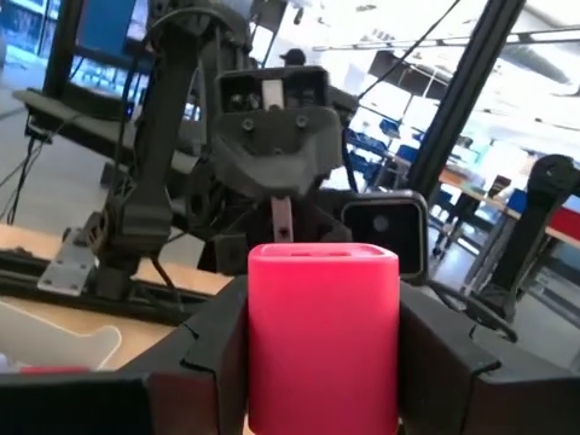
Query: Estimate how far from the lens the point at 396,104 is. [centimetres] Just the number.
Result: 473.7
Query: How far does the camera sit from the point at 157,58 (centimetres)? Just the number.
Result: 43.8
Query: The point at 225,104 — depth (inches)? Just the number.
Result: 7.7
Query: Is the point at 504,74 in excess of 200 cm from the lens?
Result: yes
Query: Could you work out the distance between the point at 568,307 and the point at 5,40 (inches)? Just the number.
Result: 253.9
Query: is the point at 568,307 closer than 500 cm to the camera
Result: yes
